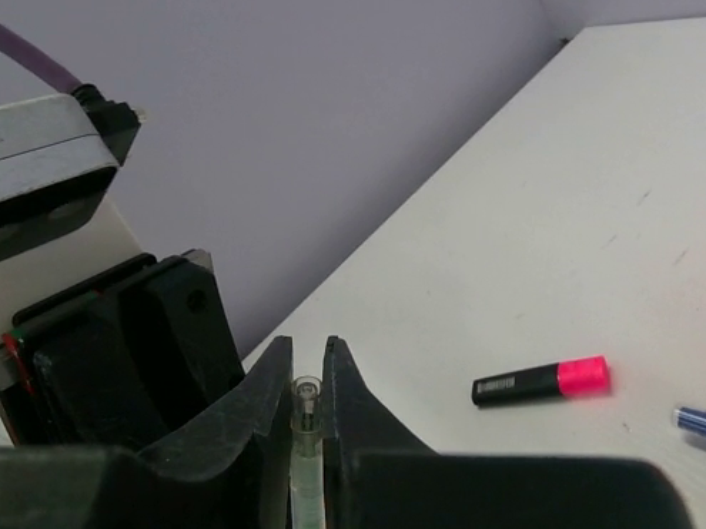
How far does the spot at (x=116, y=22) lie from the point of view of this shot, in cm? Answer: roughly 59.4 centimeters
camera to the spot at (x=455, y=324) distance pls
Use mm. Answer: roughly 528 millimeters
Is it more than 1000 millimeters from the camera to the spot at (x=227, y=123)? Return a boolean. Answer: false
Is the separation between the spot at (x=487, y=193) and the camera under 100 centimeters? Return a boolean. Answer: true
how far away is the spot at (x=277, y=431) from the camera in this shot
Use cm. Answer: roughly 8.6 centimeters
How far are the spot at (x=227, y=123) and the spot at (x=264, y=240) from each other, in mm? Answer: roughly 158 millimeters
